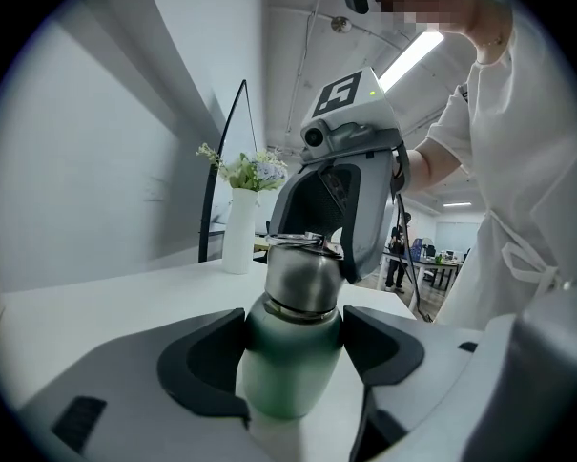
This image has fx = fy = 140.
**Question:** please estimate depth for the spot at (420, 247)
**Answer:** 62.3 in.

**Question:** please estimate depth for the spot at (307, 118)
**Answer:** 5.2 in.

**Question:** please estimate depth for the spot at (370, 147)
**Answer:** 3.8 in.

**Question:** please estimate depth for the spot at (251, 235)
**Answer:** 16.8 in.

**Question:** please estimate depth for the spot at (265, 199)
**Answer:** 186.8 in.

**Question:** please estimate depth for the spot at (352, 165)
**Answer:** 4.1 in.

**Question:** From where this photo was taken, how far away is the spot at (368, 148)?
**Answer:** 3.8 in.

